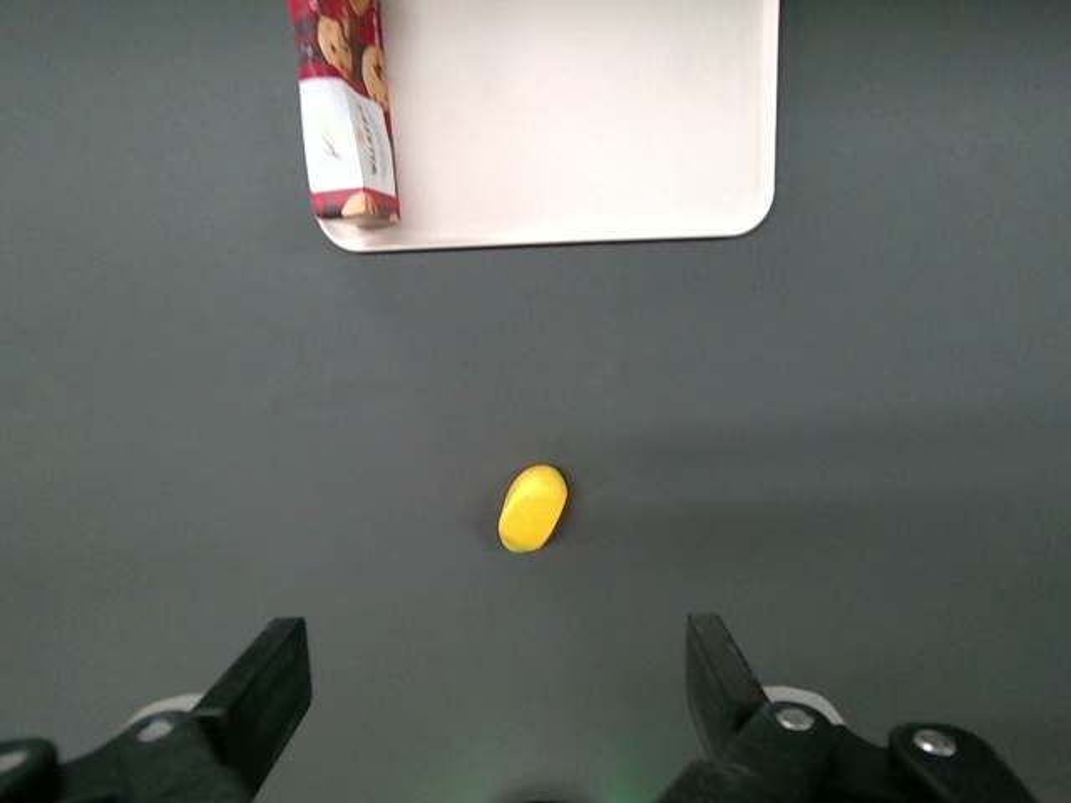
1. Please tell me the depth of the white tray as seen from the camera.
about 522 mm
